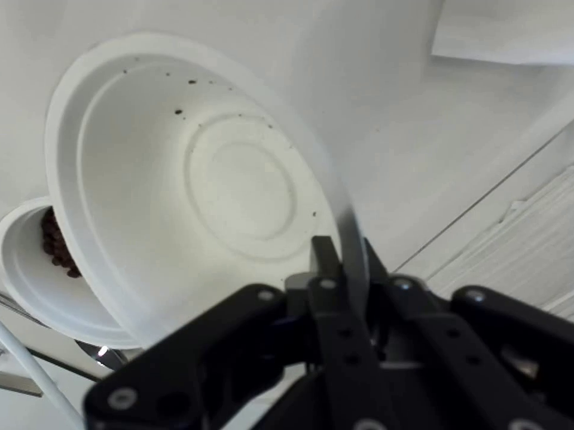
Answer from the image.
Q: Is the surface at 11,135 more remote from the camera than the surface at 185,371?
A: Yes
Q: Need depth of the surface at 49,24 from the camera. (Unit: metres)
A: Roughly 0.274 m.
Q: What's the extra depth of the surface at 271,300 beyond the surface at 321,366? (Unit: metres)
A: Close to 0.029 m.
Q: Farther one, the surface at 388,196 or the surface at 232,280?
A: Farther: the surface at 388,196
